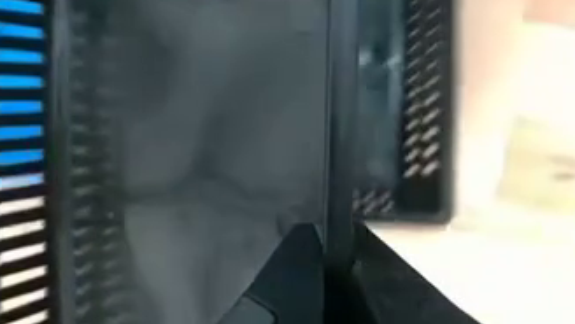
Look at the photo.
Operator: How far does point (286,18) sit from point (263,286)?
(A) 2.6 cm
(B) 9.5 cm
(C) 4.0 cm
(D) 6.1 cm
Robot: B
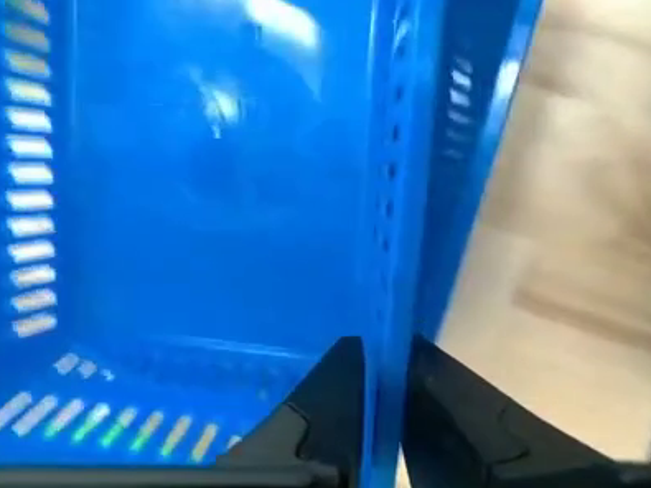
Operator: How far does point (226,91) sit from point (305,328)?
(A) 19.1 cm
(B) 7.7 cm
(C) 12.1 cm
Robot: B
